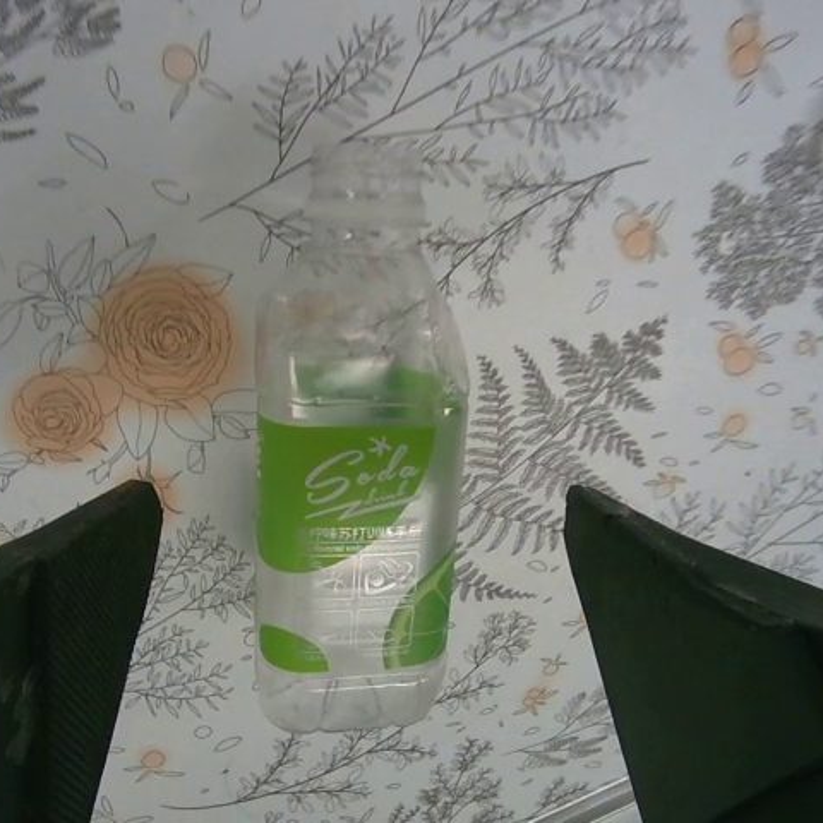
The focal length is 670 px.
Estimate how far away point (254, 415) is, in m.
0.219
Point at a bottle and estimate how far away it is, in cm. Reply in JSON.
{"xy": [362, 364], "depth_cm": 17.4}
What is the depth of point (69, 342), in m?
0.203
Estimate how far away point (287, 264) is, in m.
0.205
